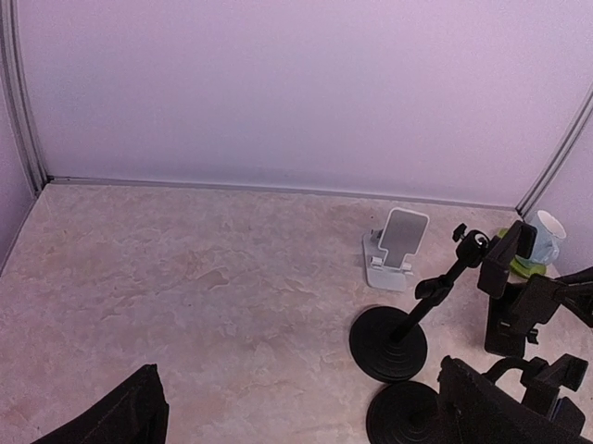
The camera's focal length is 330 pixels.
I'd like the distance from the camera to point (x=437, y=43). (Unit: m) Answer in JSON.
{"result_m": 0.461}
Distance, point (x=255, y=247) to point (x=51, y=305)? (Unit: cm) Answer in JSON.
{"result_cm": 30.9}
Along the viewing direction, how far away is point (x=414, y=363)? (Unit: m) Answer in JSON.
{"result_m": 0.382}
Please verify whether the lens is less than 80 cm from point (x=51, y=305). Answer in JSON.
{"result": true}
